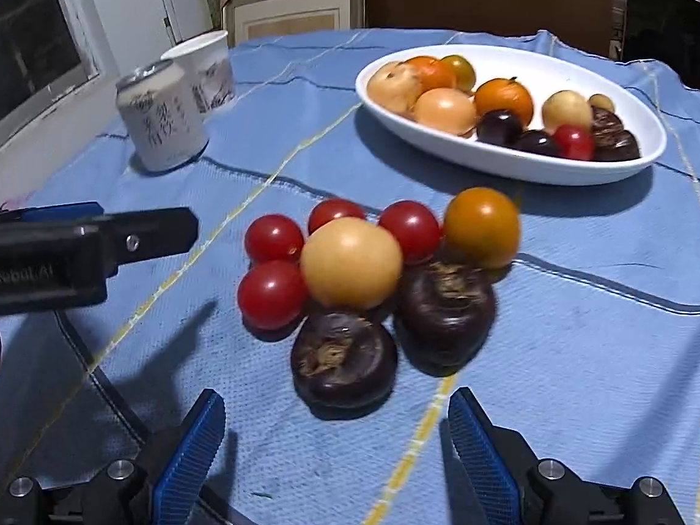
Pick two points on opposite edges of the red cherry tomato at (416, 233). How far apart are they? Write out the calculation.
Actual size ≈ 3.0 cm
Endpoints: (395, 203), (431, 255)
Size in the image = sqrt((431 - 395)^2 + (255 - 203)^2) = 63 px
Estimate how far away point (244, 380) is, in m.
0.15
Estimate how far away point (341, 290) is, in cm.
14.4
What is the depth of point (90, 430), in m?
0.15
